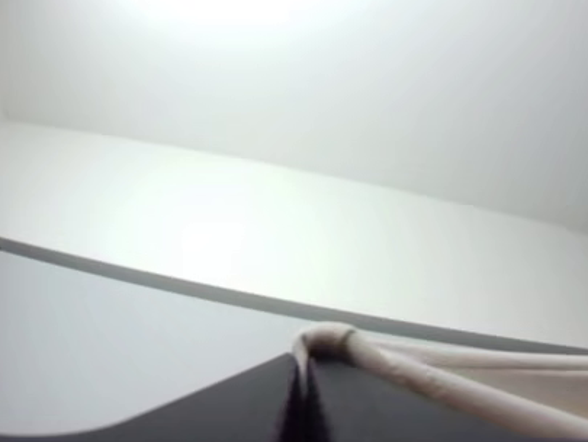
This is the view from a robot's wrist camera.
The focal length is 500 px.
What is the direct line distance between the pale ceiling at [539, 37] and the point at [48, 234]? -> 44.5 inches
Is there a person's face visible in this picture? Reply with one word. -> No
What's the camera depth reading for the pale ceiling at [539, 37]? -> 34.2 inches
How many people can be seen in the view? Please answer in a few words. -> None at all
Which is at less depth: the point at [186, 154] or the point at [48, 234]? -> The point at [48, 234]
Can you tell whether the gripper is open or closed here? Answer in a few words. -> No, it isn't clear
